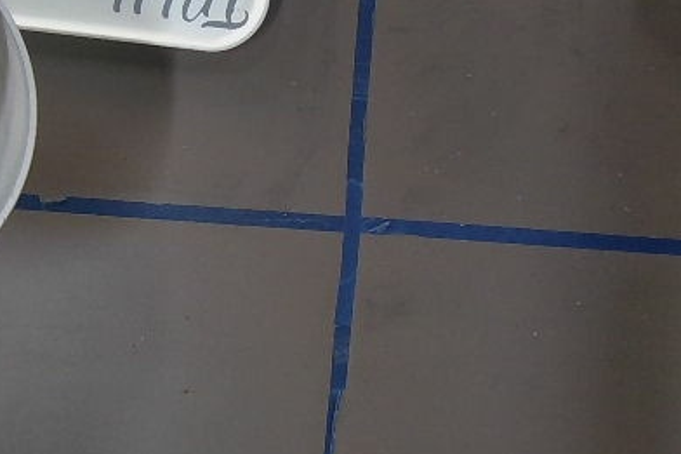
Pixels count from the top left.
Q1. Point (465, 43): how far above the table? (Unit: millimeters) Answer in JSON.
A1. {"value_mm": 0}

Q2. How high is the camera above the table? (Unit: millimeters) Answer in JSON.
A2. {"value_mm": 491}

